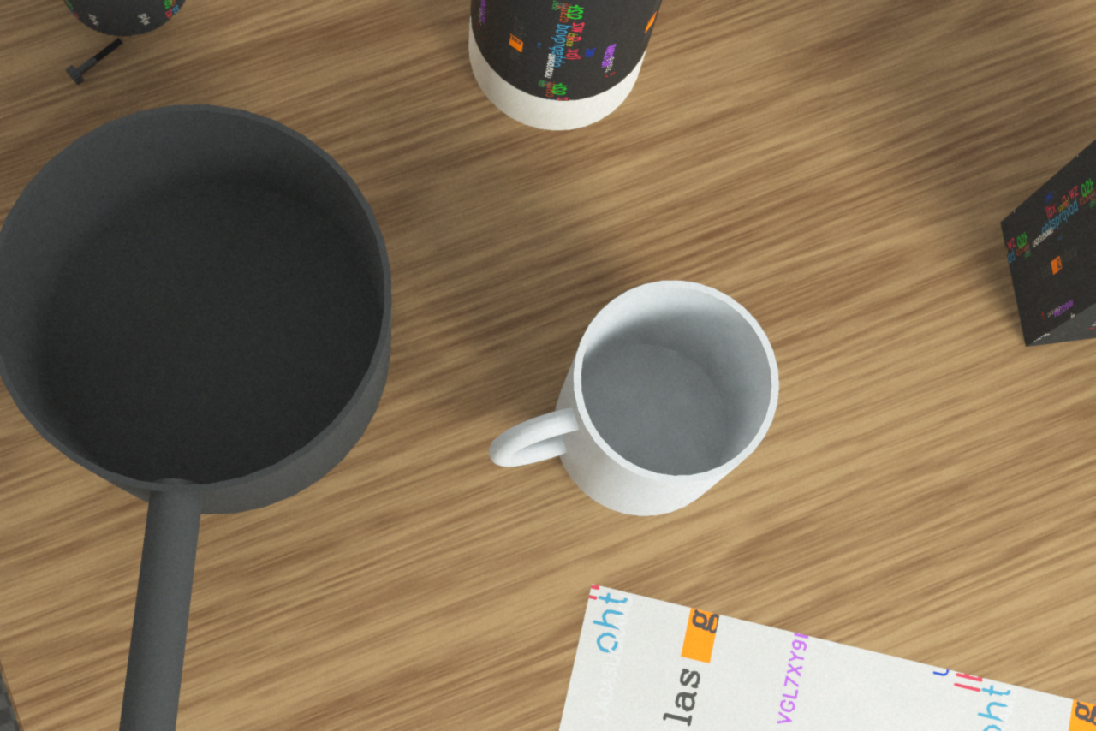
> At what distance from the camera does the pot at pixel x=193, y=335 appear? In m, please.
It's about 0.786 m away.
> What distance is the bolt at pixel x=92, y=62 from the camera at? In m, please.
Roughly 0.808 m.
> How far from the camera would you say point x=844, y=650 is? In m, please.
Depth: 0.780 m.
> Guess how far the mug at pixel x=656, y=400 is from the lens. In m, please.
About 0.795 m from the camera.
